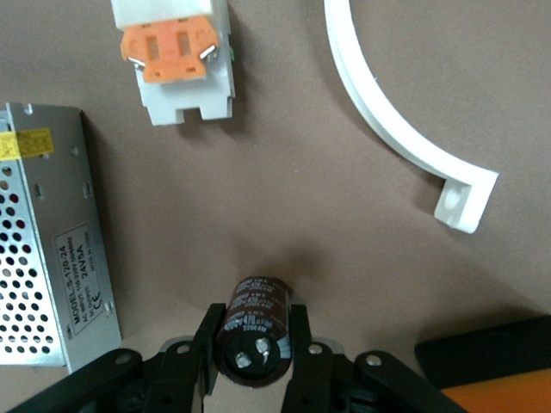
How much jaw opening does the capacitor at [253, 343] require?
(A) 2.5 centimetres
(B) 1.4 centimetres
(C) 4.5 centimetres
(A) 2.5 centimetres

